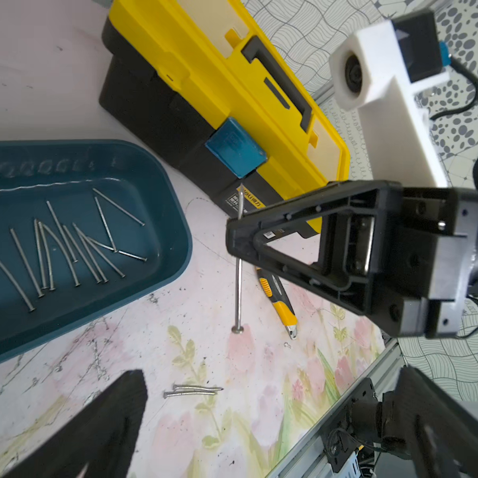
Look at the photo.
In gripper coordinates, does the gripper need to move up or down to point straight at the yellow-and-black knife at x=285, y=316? Down.
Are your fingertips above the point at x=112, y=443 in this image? Yes.
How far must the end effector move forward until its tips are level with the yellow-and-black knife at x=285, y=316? 30.5cm.
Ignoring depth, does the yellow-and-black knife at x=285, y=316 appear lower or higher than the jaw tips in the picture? Higher.
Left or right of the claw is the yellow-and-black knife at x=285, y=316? Right.
